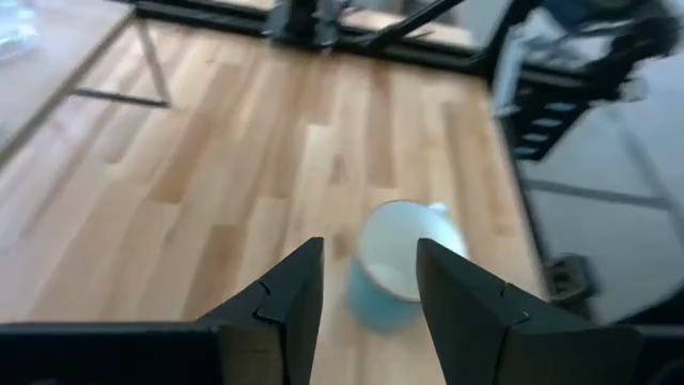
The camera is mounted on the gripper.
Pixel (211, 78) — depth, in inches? 21.9 in
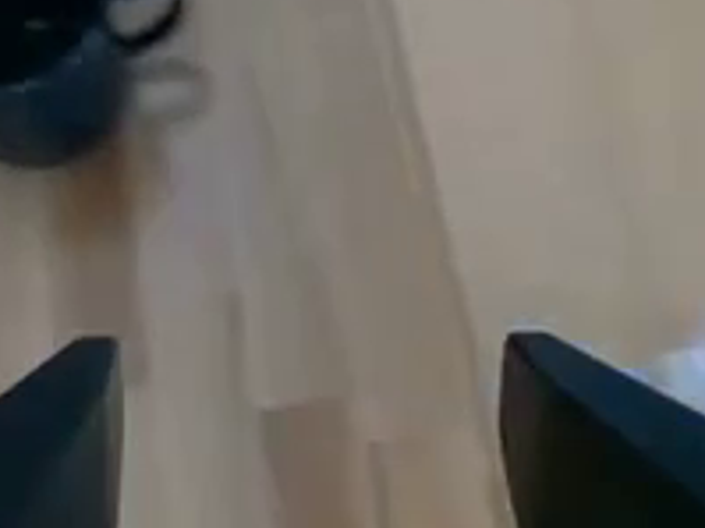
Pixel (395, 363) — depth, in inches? 21.1 in
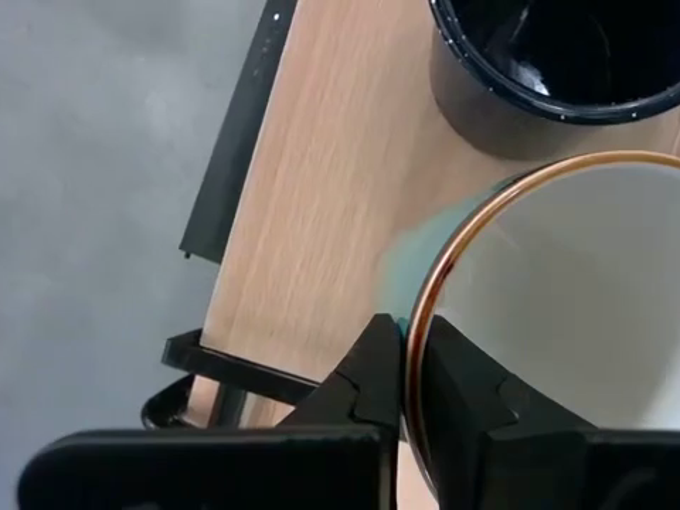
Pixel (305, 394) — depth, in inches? 7.8 in
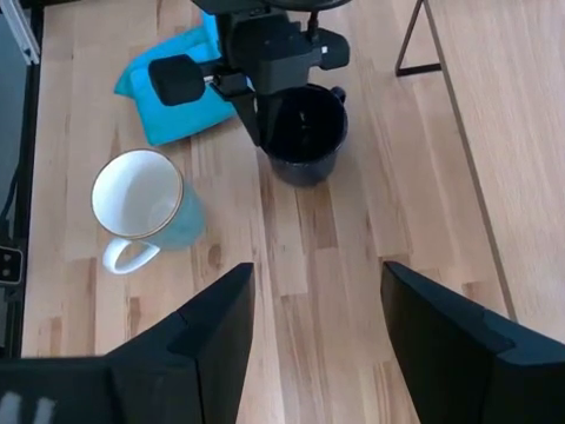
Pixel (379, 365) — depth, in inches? 17.0 in
